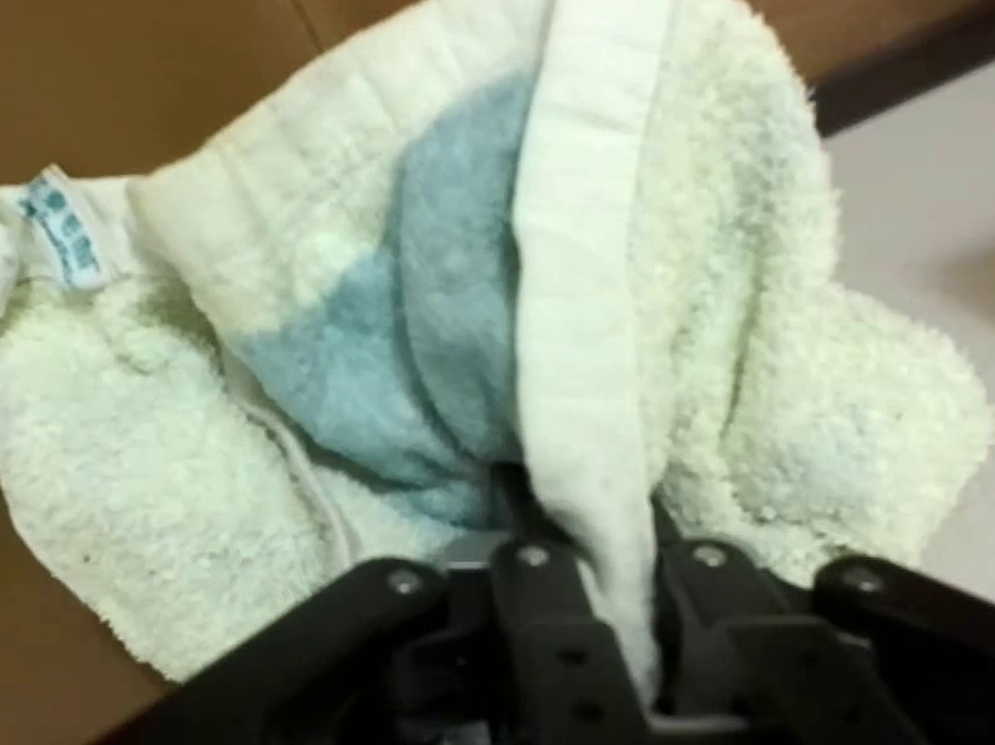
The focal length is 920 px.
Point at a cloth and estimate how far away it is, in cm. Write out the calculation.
Pixel: (479, 264)
Opposite edges: (42, 562), (834, 209)
Apparent size = sqrt((834 - 42)^2 + (562 - 209)^2) = 867 px
Real size: about 14.8 cm
Depth = focal length * real size / apparent size = 920 * 14.8 / 867 = 15.7 cm
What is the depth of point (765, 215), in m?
0.145
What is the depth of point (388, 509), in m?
0.169
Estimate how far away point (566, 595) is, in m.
0.119
